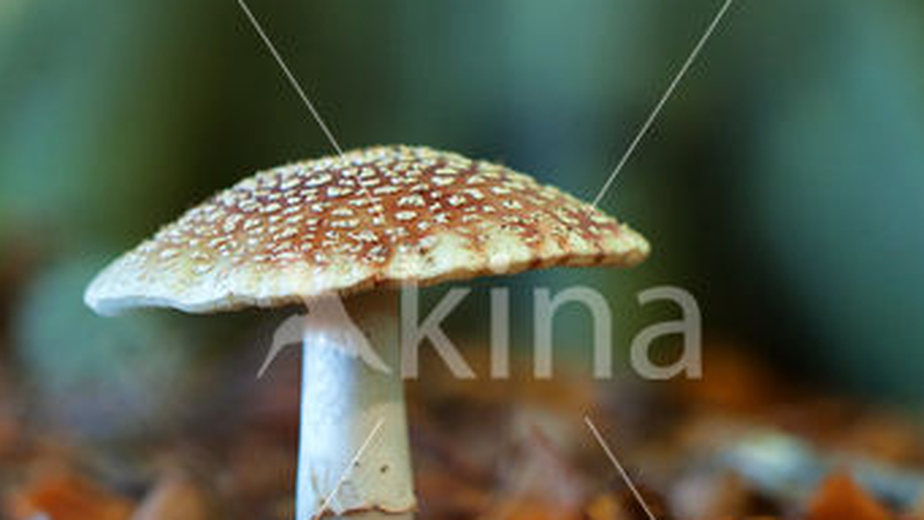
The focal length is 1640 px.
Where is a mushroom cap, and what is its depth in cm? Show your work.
Pixel: (361, 234)
Opposite edges: (96, 277), (638, 234)
Size in pixels = sqrt((638 - 96)^2 + (277 - 234)^2) = 544 px
Real size ≈ 10.2 cm
Distance from the camera = focal length * real size / size in pixels = 1640 * 10.2 / 544 = 30.8 cm
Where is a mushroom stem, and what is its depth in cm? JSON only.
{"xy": [353, 437], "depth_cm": 34.9}
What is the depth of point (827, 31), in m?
0.48
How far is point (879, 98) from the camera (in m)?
0.47
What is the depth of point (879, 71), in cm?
47.1
